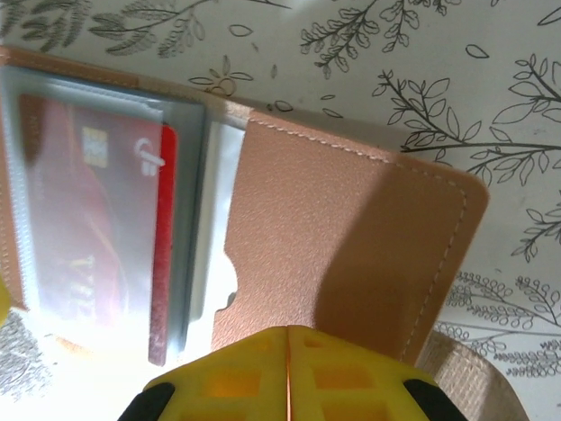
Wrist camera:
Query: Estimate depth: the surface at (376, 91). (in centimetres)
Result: about 9.3 centimetres
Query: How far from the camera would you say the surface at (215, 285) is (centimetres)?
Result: about 11.3 centimetres
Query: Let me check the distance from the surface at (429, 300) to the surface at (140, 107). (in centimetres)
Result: about 9.1 centimetres
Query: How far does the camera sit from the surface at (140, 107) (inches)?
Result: about 3.7 inches
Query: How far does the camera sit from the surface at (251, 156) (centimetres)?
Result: about 9.5 centimetres
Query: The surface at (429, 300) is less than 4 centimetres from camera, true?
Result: no
